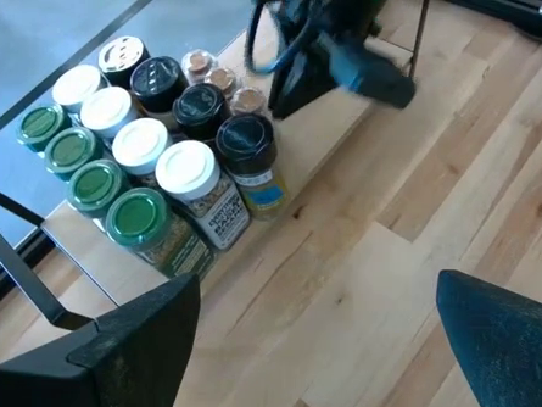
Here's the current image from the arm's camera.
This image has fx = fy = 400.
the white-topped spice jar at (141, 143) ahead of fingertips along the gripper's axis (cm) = 20.0
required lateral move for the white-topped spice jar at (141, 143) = left
